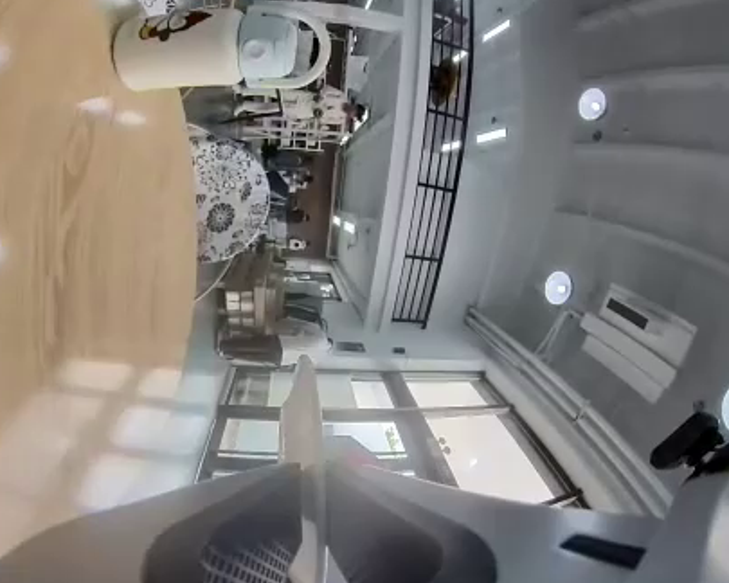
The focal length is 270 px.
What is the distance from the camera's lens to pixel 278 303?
3.326 m

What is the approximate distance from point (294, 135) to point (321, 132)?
48.5 centimetres

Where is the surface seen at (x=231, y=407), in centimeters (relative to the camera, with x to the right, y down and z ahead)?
(-156.5, 137.3, 277.5)

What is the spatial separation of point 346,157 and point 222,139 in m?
6.117

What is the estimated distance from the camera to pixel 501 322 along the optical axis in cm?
517.6

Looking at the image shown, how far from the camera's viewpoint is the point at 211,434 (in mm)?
2408

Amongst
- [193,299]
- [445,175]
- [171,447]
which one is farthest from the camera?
[445,175]

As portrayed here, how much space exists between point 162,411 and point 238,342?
9.060 feet

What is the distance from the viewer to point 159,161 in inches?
11.78

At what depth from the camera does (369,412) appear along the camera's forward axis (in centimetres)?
317.1

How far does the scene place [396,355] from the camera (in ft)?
13.488

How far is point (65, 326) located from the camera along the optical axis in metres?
0.145

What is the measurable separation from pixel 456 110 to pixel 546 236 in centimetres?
273.7

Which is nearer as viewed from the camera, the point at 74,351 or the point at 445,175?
the point at 74,351

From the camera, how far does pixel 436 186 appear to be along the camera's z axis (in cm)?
461.5

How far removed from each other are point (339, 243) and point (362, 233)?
4.447 ft

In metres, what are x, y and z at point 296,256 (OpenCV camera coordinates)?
(-1.691, -0.909, 6.684)

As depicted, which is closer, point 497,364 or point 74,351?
point 74,351

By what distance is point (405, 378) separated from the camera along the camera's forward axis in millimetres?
4043

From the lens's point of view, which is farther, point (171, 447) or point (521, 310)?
point (521, 310)

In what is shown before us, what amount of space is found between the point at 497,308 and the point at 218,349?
4.883 m

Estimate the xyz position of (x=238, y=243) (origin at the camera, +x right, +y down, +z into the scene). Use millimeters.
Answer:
(-405, -166, 828)

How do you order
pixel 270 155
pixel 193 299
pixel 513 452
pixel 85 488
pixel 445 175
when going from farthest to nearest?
1. pixel 270 155
2. pixel 445 175
3. pixel 513 452
4. pixel 193 299
5. pixel 85 488
